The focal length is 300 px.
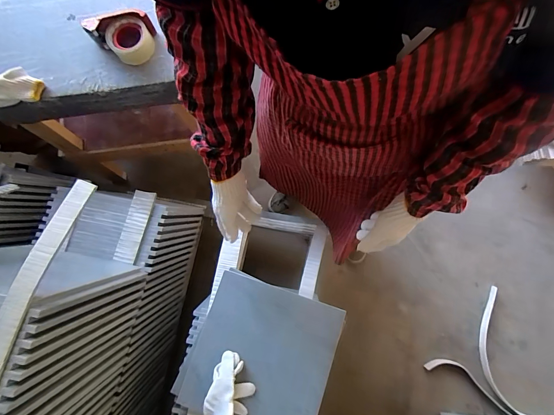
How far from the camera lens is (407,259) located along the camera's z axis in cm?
122.7

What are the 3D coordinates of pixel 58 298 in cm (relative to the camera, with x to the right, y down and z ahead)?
(-35.4, 14.8, 50.5)

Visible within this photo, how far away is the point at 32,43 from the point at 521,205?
5.620ft

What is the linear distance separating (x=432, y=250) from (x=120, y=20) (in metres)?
1.267

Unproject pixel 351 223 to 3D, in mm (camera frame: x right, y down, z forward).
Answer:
(173, 36, 694)

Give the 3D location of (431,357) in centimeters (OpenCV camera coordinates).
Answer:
(56.6, 54.8, 110.0)

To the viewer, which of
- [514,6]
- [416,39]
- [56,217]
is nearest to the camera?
[514,6]

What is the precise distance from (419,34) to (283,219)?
864 mm

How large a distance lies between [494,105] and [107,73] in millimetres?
763

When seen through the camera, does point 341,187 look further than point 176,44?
Yes

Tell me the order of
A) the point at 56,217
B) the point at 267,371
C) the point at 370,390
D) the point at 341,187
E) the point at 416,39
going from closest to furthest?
the point at 416,39 < the point at 56,217 < the point at 341,187 < the point at 267,371 < the point at 370,390

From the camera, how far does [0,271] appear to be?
1.901ft

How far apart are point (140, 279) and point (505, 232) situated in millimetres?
1350

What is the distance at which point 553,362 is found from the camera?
110.8 centimetres

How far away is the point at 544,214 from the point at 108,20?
162.8cm

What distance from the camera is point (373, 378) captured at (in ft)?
3.651

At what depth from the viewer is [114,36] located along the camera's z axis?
2.245 feet

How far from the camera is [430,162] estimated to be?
1.317 feet

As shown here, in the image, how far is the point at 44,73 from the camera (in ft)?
2.295

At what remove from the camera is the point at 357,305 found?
1202 millimetres

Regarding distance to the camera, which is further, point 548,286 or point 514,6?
point 548,286

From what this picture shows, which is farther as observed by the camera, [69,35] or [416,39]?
[69,35]

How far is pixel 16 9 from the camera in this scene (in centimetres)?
73.6
